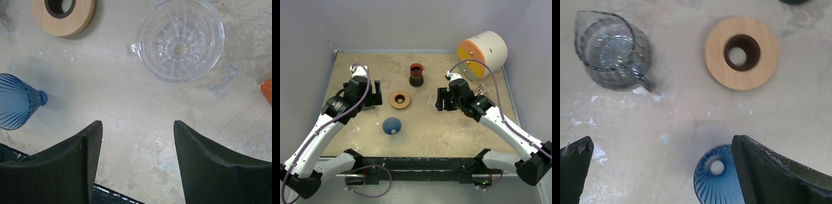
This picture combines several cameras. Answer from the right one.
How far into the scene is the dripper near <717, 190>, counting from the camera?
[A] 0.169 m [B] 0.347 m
B
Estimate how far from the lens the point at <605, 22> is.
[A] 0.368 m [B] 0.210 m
A
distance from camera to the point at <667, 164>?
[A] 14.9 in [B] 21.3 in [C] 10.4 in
A
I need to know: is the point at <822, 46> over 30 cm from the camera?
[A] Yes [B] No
A
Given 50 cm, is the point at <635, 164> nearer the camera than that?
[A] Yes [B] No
A
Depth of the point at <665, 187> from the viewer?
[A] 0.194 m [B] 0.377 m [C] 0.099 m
B
